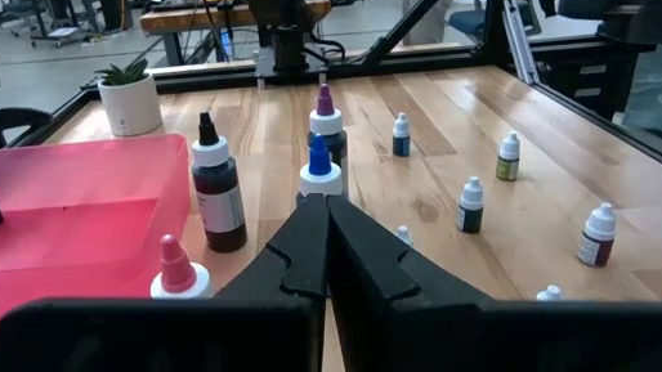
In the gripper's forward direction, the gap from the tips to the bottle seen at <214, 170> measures 19.9 centimeters.
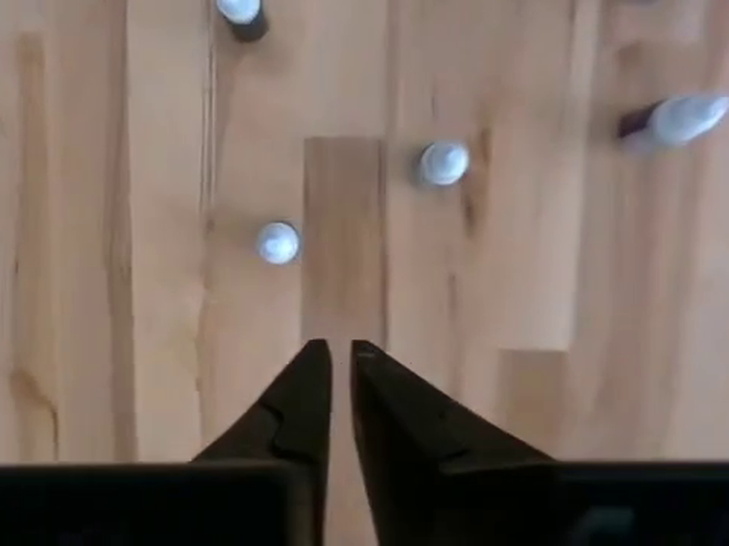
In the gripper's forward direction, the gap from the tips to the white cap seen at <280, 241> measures 10.0 centimeters.
